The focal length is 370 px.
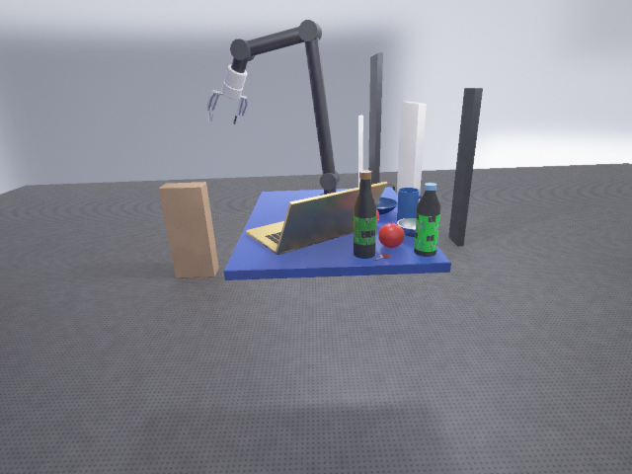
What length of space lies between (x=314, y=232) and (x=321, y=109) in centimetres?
53.4

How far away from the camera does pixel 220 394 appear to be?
63.64 inches

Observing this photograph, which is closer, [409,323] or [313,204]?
[313,204]

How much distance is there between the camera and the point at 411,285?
2.423 m

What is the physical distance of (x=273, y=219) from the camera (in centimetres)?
133.6

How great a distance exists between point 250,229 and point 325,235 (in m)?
0.265

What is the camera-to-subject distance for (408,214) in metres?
1.237

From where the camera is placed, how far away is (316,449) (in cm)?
135.4

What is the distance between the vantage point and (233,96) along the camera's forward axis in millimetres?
1379

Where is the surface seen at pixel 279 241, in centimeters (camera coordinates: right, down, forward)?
(-9.7, 1.2, 100.9)

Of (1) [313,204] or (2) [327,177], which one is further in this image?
(2) [327,177]

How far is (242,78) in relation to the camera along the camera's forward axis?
4.407ft

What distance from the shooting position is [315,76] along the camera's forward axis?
51.69 inches

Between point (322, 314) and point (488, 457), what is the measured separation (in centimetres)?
107.2

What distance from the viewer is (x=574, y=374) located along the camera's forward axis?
5.416 feet

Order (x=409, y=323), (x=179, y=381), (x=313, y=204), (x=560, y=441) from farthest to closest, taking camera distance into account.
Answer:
(x=409, y=323)
(x=179, y=381)
(x=560, y=441)
(x=313, y=204)

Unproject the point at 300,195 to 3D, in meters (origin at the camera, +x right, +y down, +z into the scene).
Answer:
(-0.067, -0.183, 1.629)

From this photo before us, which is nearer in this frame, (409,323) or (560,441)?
(560,441)

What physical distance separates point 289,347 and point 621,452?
1.350m

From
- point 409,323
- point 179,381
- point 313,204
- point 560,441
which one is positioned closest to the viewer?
point 313,204

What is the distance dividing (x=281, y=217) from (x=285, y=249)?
321mm

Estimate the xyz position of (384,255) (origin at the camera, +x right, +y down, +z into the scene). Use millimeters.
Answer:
(187, 50, 1019)

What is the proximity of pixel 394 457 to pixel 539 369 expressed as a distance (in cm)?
84.0
